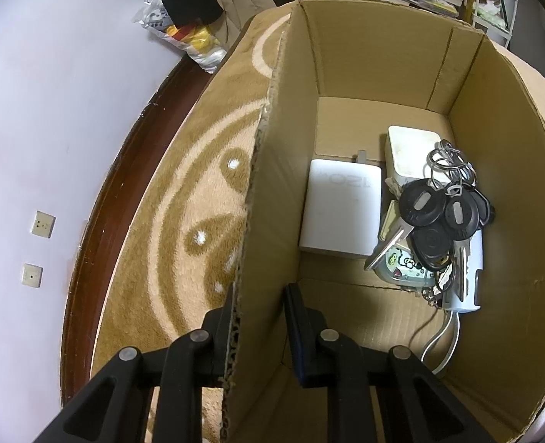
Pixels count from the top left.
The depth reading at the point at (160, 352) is 7 centimeters.
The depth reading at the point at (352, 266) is 16 centimeters.
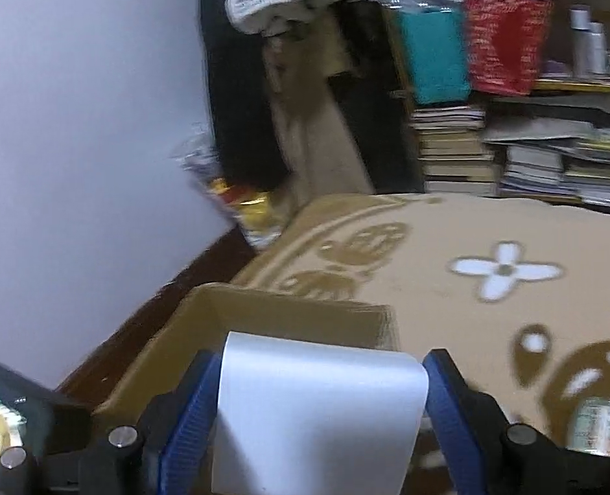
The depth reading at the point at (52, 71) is 84 centimeters.
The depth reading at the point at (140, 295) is 117 centimeters.
